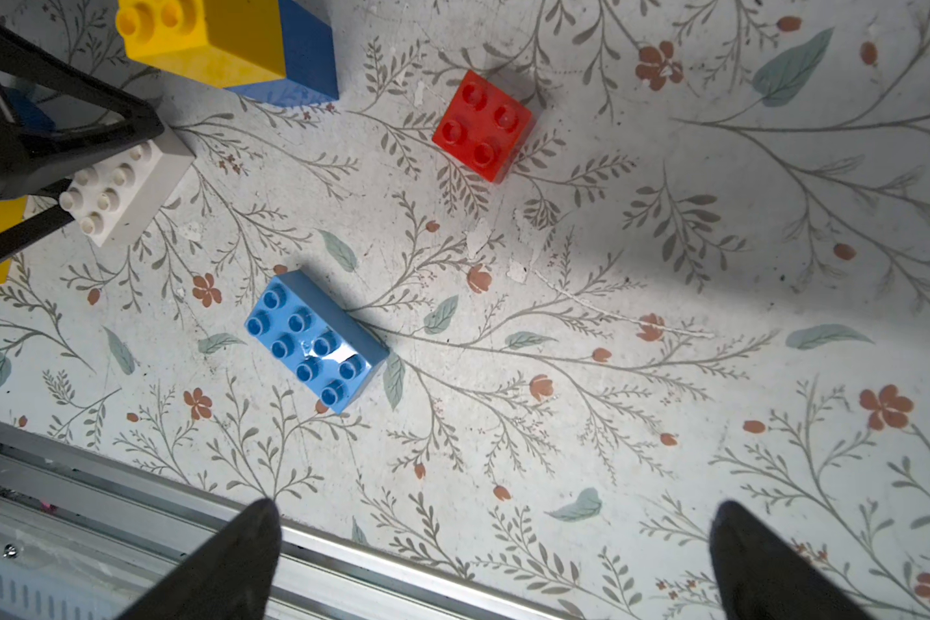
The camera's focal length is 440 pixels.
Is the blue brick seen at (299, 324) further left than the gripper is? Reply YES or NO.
YES
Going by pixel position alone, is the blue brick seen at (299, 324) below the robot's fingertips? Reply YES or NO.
NO.
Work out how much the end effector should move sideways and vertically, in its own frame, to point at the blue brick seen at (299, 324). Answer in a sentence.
It's 9.7 cm left and 2.5 cm down in the gripper's frame.
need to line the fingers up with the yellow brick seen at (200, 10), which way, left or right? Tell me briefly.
Left, as far as I can tell.
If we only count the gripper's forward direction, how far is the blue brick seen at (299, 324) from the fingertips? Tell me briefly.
Looks like 11.3 cm.
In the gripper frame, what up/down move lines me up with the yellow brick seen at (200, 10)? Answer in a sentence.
The gripper should go 9.6 cm up.
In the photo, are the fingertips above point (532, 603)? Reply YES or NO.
YES.
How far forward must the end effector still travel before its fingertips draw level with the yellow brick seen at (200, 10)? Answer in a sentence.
That'd be 9.3 cm.
